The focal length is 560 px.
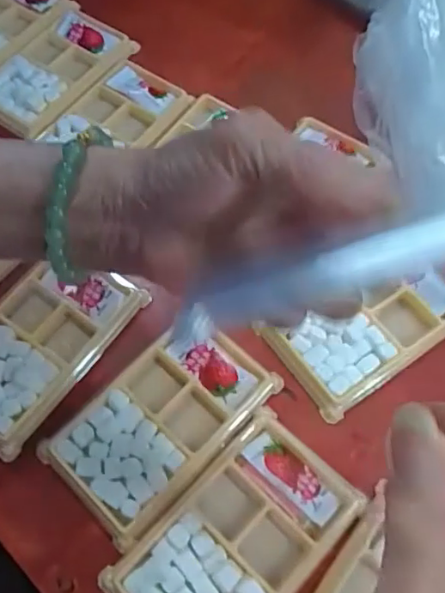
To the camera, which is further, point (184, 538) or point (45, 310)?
point (45, 310)

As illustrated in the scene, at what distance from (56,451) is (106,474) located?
1.33 inches

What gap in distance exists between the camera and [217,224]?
0.702 feet

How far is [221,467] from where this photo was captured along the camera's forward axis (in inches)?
13.05

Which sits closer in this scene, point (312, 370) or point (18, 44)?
point (312, 370)

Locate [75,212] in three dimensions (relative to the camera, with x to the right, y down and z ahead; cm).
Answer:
(-6.5, -3.7, 23.6)

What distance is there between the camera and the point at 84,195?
23.3 cm

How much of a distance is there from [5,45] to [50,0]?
6.2cm

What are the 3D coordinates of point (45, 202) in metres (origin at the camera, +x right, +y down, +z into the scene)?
(-0.077, -0.041, 0.233)

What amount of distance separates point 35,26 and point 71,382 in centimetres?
33.1

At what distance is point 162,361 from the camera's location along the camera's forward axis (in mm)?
358

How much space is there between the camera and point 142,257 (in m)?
0.238

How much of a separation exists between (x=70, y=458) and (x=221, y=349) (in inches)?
4.48

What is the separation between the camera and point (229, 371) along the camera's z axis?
35.5cm

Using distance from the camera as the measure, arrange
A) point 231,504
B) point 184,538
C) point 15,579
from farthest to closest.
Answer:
point 15,579, point 231,504, point 184,538

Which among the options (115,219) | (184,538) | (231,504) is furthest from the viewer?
(231,504)

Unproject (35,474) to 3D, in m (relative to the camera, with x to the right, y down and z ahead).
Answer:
(-0.115, 0.109, 0.332)

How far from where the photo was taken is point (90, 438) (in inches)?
12.99

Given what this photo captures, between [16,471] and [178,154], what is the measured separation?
0.766ft

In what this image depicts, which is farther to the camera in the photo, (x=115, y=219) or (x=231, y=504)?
(x=231, y=504)

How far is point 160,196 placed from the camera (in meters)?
0.217

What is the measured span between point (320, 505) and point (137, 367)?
0.134 meters

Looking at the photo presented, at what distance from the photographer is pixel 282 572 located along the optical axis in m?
0.320
